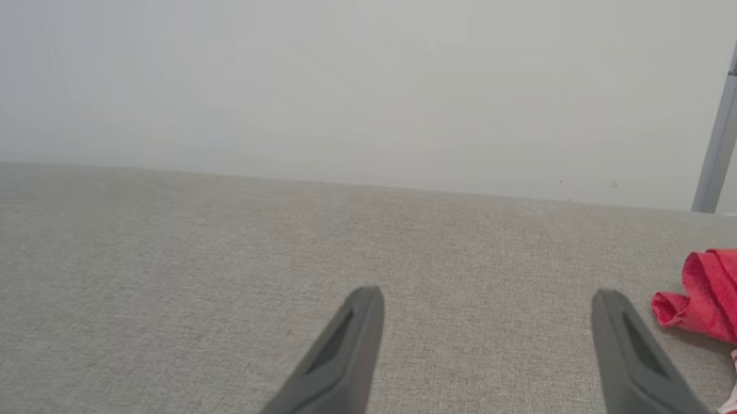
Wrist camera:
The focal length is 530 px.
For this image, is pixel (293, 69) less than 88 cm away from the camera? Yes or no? yes
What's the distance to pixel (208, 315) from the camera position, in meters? The depth is 0.313 m.
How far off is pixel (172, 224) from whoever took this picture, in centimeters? Close to 41.4 cm.
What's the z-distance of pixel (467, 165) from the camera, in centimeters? Its depth is about 63.3 cm.
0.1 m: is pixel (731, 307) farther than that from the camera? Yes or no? yes
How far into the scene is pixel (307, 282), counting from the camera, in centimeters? About 33.4 cm.
